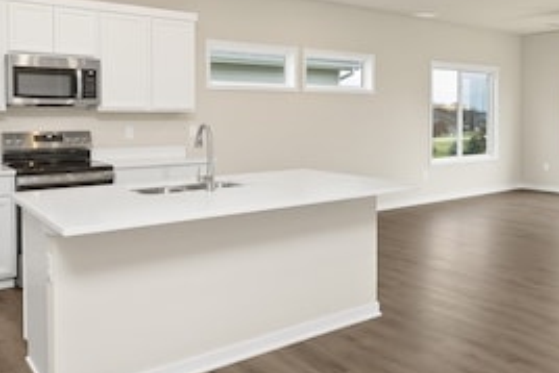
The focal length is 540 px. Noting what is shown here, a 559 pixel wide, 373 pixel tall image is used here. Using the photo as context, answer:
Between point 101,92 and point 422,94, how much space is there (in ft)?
16.6

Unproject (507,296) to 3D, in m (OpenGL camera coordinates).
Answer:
(1.66, -0.79, -4.18)

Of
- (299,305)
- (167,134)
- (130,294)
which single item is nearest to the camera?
(130,294)

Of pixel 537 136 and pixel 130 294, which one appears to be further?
pixel 537 136

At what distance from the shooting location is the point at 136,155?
521 centimetres

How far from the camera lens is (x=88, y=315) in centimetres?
253

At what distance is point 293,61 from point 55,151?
3.05 m

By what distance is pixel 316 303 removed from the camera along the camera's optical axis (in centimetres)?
343

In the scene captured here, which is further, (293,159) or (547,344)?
(293,159)

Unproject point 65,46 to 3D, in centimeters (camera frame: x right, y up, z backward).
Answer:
(-182, 119, -438)

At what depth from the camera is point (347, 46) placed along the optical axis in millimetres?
6976

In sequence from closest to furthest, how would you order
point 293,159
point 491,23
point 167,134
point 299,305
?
point 299,305, point 167,134, point 293,159, point 491,23

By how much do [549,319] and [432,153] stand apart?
4.90 m

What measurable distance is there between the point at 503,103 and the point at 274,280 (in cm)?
749

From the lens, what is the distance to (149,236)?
266cm

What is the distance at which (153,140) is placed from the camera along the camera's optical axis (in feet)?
17.6

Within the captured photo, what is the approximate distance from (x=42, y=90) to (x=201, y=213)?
2.59 m

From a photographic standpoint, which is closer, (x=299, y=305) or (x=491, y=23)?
(x=299, y=305)

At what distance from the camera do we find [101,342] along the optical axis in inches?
102

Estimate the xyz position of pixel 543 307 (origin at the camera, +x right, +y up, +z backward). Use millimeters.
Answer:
(1815, -813, -3973)

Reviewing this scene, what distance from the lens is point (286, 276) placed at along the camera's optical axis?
3.25 m

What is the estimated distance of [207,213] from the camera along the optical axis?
8.09ft

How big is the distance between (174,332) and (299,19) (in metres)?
4.61
